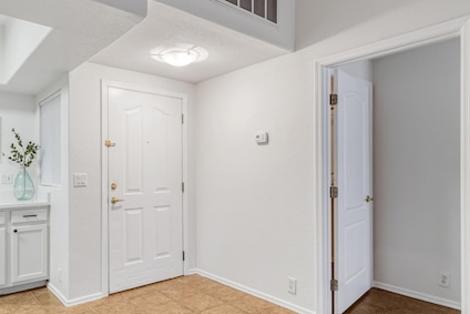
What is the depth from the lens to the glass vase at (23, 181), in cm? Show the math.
Edges: (23, 166), (23, 200)
Actual span across the line of sight: about 38.1 cm
Span in the image = 200 - 166 = 34 px
Focal length: about 330 px
Distance = focal length * actual span / span in the image = 330 * 38.1 / 34 = 369.8 cm
